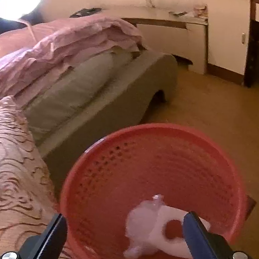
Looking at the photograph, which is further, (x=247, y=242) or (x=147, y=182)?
(x=247, y=242)

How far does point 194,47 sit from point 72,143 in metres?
1.085

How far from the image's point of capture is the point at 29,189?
221 mm

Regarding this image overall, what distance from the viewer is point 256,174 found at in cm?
76.5

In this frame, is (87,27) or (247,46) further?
(247,46)

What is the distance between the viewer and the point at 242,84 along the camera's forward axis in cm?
127.0

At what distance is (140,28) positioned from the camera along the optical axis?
5.095 ft

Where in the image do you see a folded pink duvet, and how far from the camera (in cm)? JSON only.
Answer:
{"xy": [67, 44], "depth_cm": 76.4}

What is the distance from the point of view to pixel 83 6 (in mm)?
2399

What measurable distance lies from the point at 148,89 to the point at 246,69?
0.721 m

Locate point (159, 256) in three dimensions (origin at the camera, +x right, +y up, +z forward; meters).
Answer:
(0.047, -0.193, 0.274)

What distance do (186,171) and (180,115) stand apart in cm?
88.9

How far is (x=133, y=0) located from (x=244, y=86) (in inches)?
55.48

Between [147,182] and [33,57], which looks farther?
[33,57]

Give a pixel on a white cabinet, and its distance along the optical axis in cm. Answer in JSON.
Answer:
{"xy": [226, 27], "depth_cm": 108.6}

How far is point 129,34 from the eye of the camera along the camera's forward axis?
0.983 metres

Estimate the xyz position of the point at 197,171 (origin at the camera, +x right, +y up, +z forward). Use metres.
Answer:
(0.091, -0.054, 0.263)

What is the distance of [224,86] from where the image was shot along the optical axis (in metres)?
1.286

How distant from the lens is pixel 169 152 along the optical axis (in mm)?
282
